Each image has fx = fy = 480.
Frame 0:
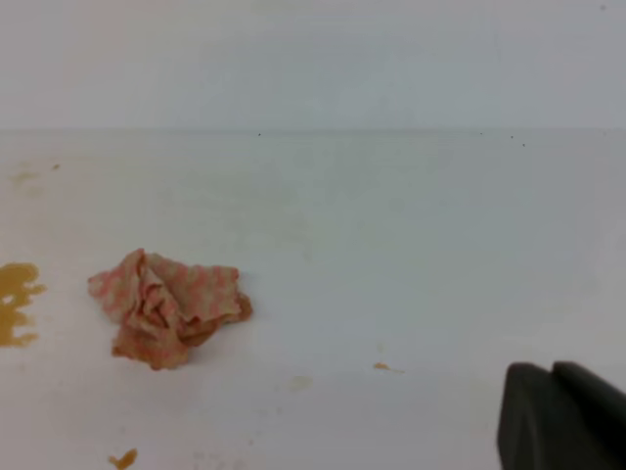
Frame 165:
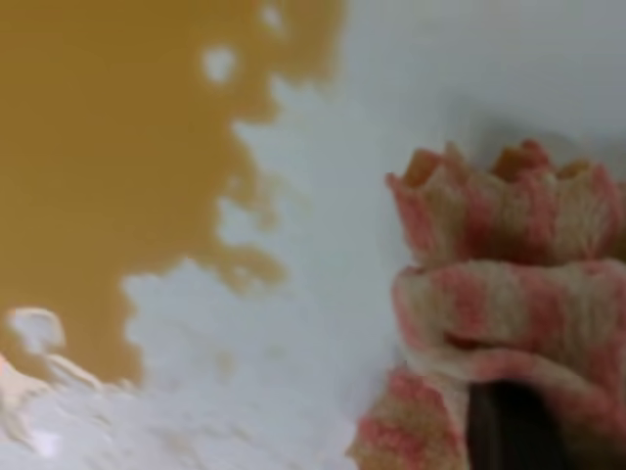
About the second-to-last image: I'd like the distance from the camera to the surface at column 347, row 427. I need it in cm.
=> Around 25.9 cm.
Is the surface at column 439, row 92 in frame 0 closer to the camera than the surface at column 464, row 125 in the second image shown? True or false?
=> False.
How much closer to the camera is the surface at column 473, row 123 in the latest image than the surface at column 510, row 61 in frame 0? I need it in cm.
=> 32.8 cm.
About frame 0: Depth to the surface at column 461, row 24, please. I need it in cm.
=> Around 45.7 cm.
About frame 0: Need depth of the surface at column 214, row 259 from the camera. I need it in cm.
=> Around 36.1 cm.
